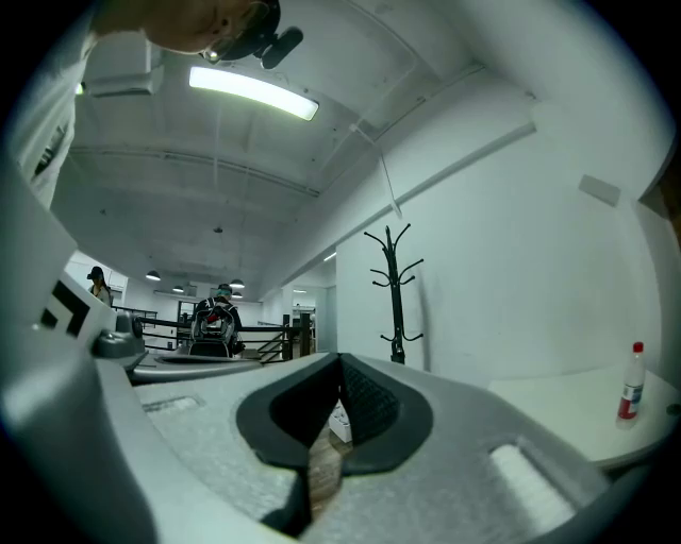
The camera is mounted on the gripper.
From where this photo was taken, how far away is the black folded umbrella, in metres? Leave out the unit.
can't see any black folded umbrella
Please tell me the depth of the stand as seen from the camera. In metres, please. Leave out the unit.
0.95
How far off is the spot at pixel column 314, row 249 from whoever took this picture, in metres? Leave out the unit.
2.75
